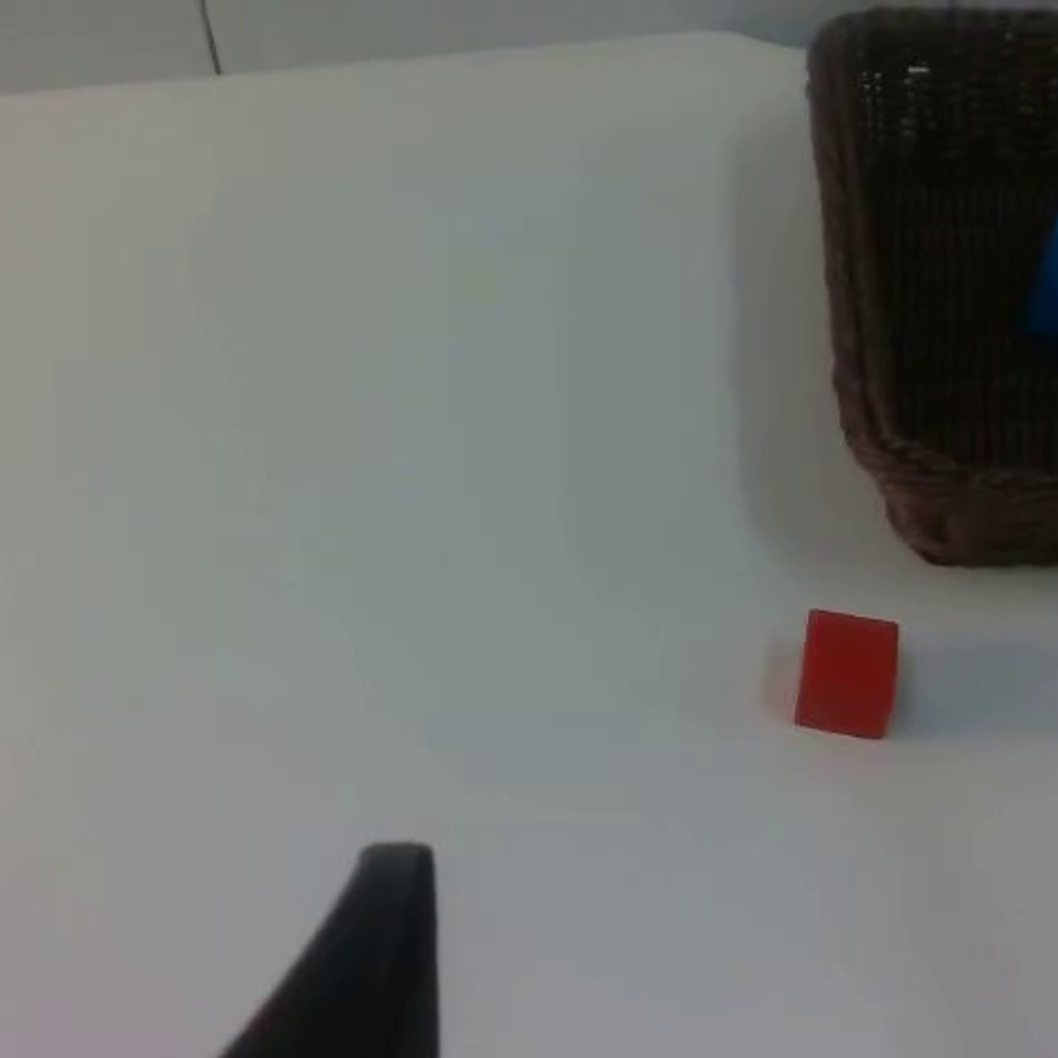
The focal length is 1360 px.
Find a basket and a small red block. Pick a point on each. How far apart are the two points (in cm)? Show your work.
Basket: at (1010, 446), depth ≈ 52.0 cm
Small red block: at (851, 651), depth ≈ 44.3 cm
Gap across the image ≈ 10.8 cm
Depth gap = 52.0 − 44.3 = 7.7 cm
Distance = √(gap across the image² + depth gap²) = √(10.8² + 7.7²) = 13.3 cm
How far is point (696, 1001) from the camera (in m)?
0.403
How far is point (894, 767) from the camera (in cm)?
44.8
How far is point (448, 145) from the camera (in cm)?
68.1
